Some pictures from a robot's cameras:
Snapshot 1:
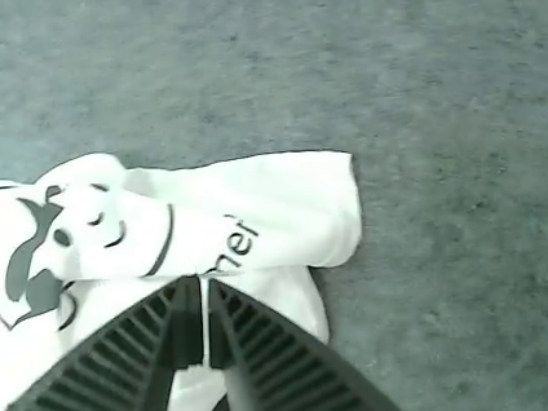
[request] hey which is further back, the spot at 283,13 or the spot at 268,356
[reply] the spot at 283,13
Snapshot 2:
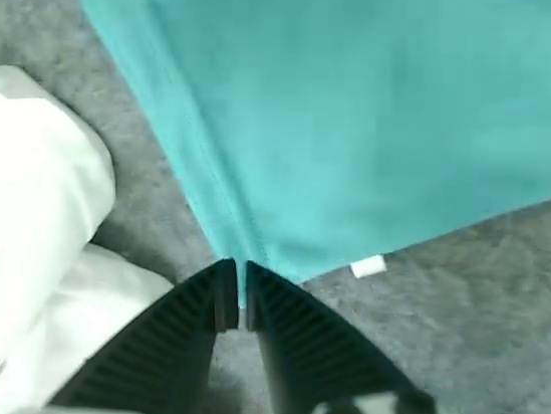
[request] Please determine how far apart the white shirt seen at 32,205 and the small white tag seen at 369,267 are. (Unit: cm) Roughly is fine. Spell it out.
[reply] thirteen centimetres
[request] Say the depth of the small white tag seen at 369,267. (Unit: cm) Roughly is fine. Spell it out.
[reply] nineteen centimetres
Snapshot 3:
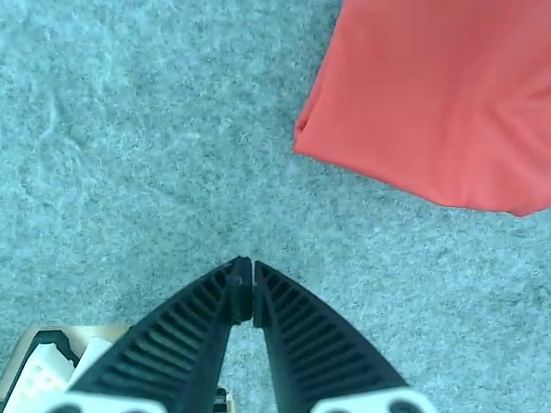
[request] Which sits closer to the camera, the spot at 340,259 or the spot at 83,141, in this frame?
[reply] the spot at 83,141
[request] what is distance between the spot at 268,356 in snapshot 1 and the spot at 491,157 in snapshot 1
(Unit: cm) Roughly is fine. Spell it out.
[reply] twenty-eight centimetres
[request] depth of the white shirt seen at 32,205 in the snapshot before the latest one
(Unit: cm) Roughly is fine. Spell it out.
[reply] fifteen centimetres
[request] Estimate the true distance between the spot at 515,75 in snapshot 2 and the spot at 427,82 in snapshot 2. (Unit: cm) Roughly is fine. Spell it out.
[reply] three centimetres
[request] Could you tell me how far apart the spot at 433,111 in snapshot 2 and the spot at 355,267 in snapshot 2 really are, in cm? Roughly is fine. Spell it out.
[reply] seven centimetres
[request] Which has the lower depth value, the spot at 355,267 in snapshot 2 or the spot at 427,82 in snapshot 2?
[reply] the spot at 427,82 in snapshot 2
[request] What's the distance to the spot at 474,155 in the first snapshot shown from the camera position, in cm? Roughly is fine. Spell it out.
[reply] thirty-five centimetres
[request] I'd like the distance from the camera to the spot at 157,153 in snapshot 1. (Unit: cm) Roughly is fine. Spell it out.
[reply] thirty-six centimetres
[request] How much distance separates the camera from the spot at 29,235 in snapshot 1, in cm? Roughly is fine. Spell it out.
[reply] twenty-nine centimetres
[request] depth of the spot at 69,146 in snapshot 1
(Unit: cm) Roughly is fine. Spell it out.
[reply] thirty-seven centimetres
